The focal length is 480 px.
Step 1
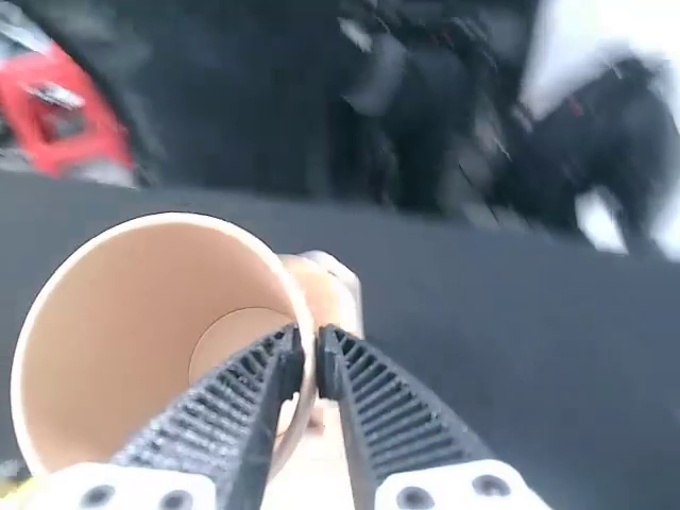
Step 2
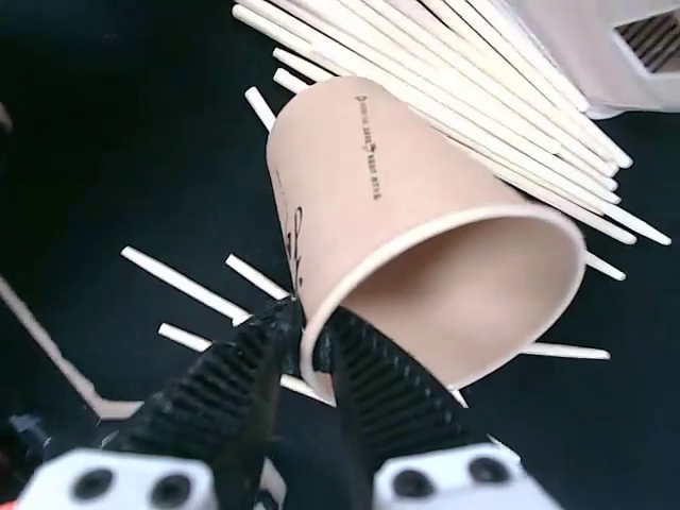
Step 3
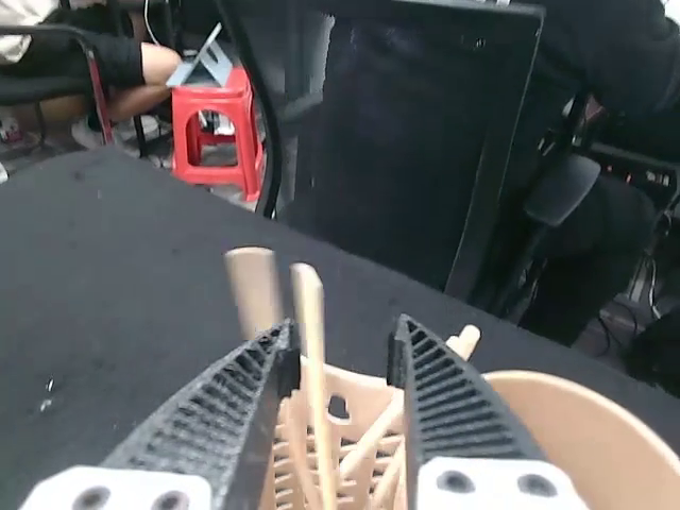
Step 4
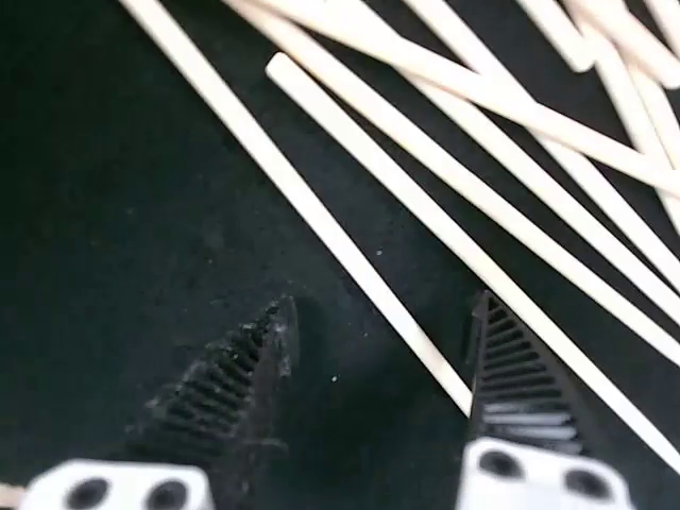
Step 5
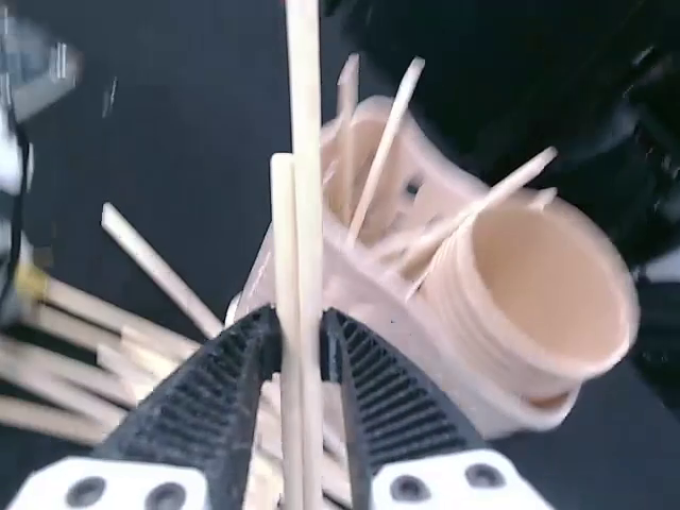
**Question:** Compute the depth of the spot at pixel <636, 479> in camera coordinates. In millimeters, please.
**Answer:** 360 mm.

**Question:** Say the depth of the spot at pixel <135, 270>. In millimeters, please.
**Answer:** 309 mm.

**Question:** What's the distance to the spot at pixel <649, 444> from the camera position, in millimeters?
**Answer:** 379 mm.

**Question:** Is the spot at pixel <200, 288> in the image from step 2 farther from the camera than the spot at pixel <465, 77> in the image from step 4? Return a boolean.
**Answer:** True

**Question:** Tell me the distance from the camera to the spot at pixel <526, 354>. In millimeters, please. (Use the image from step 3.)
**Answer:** 374 mm.

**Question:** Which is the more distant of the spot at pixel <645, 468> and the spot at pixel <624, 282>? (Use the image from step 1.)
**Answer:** The spot at pixel <624, 282>.

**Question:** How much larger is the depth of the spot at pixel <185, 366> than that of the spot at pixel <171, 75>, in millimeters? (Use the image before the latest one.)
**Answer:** 21 mm.

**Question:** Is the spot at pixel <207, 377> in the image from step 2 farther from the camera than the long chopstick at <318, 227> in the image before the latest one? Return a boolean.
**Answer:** False

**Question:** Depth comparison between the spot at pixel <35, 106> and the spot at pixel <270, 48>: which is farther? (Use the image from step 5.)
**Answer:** The spot at pixel <270, 48>.

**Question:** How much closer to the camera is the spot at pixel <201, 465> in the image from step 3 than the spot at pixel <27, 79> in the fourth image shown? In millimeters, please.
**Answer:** 23 mm.

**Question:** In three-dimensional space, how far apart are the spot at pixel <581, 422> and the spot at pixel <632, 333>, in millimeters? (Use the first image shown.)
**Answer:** 95 mm.

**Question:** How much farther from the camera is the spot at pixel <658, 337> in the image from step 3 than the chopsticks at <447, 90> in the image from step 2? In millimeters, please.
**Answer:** 917 mm.

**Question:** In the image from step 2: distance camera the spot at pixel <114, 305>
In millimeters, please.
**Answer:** 234 mm.

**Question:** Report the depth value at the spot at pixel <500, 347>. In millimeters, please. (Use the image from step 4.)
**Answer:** 104 mm.

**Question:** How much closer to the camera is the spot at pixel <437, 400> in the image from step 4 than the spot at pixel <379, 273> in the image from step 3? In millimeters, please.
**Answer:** 281 mm.

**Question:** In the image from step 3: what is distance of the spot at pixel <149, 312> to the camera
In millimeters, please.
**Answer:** 388 mm.

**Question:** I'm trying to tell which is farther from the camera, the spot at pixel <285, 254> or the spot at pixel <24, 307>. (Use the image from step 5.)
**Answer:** The spot at pixel <24, 307>.

